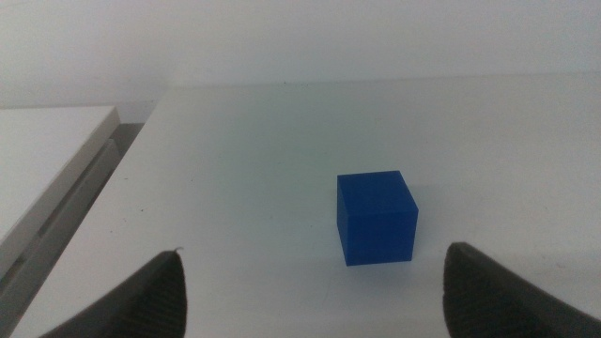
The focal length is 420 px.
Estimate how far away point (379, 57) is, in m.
0.59
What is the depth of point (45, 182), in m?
0.42
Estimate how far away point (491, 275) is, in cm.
9.4
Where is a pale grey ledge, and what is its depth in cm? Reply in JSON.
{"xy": [51, 169], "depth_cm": 44.4}
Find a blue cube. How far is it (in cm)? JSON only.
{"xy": [376, 216], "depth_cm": 29.0}
